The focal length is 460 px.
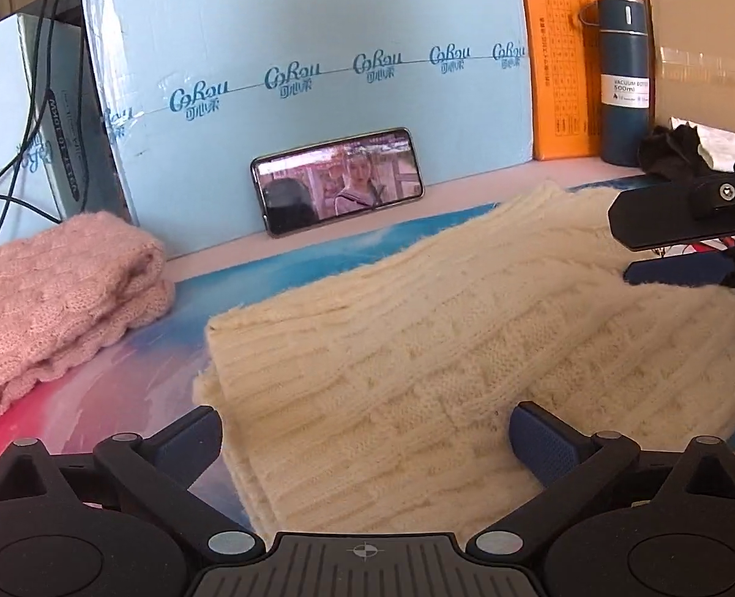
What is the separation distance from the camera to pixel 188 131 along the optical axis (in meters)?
0.362

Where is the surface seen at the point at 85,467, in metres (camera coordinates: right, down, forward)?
(-0.060, 0.036, 0.079)

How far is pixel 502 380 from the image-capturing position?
0.491 ft

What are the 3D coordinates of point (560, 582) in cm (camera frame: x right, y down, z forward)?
(2.5, 3.7, 4.7)

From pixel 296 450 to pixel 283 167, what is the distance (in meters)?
0.314

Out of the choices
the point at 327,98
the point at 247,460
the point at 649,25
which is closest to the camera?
the point at 247,460

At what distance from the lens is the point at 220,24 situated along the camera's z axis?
13.12 inches

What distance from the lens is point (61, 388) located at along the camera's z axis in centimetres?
23.7

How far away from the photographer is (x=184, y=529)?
0.061 m

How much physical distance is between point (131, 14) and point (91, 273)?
232 millimetres

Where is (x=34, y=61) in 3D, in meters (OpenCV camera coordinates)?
(-0.298, -0.212, 0.286)

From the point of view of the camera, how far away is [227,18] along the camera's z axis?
1.092 feet

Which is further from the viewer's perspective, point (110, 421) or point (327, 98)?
point (327, 98)

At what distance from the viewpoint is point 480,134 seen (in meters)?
0.492

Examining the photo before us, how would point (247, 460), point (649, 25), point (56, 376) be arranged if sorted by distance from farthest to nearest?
point (649, 25) > point (56, 376) > point (247, 460)

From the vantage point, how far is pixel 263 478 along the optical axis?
5.49 inches

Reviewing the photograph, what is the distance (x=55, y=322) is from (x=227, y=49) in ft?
0.882

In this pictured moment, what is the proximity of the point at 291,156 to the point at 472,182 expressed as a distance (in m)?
0.205

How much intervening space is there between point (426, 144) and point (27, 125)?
1.311ft

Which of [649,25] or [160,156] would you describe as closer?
[160,156]

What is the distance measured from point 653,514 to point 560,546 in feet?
0.060

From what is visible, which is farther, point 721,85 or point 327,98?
point 721,85

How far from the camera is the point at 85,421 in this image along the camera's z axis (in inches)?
8.19
